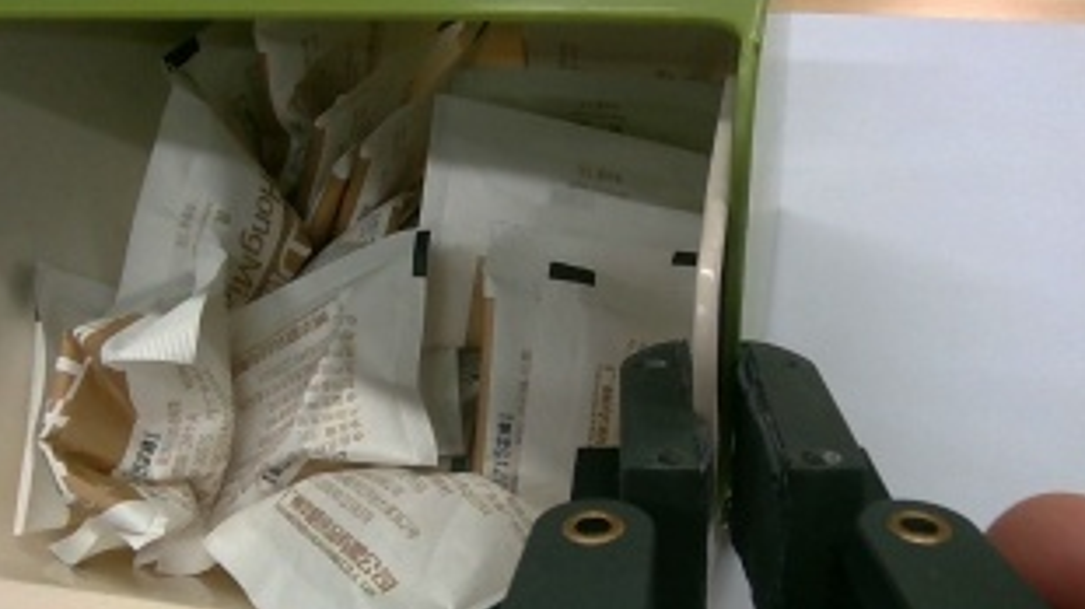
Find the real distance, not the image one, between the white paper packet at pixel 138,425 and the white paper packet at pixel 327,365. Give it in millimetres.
~34 mm
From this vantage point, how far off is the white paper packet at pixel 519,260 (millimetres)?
Around 137 mm.
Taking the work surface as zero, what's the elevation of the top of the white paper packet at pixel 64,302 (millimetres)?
Its top is 86 mm up.
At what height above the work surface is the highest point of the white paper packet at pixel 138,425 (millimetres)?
It reaches 84 mm.
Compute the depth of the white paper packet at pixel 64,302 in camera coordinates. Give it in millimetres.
Somewhere near 139 mm.
